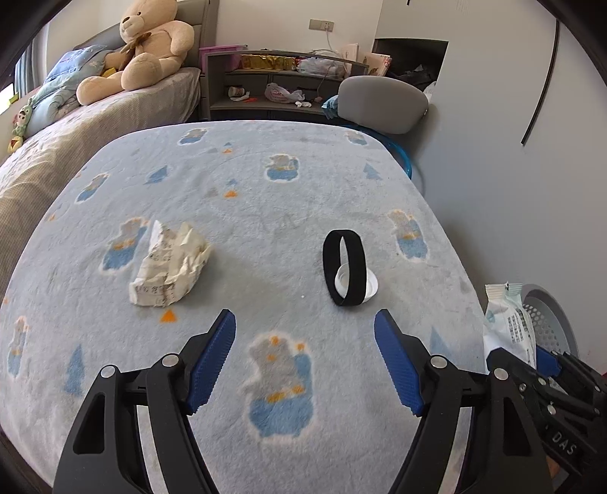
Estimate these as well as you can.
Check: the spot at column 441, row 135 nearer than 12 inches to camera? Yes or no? no
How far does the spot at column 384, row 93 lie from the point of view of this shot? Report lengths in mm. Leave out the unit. 624
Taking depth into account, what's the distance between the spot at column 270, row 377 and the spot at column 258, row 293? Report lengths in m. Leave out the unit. 0.075
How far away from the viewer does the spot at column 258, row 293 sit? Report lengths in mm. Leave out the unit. 201
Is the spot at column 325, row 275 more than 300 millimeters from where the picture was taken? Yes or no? no
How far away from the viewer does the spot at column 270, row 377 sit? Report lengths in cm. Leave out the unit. 15.7
